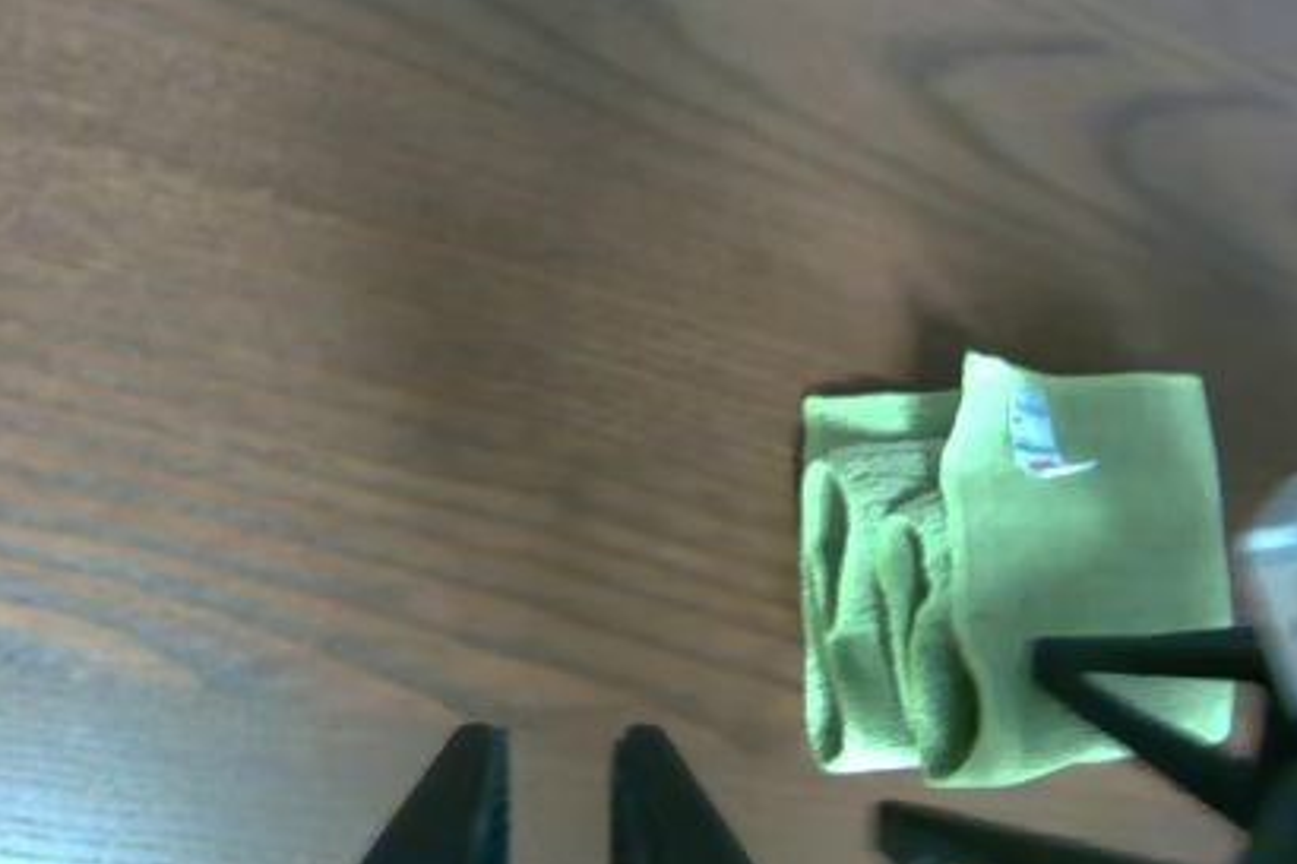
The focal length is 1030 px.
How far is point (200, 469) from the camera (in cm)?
29.3
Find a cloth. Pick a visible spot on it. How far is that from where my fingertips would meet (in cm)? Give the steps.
Where the fingertips would meet: at (540, 774), depth: about 9.5 cm
Cloth: at (1004, 498), depth: about 32.9 cm
Forward = object depth - fingertip depth = 32.9 - 9.5 = 23.4 cm
Right of the fingertips: about 14.6 cm
Down from the fingertips: about -0.5 cm
Distance = sqrt(forward^2 + right^2 + down^2) = sqrt(23.4^2 + 14.6^2 + (-0.5)^2) = 27.6 cm
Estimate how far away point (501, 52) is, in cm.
33.8
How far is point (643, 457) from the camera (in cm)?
33.2
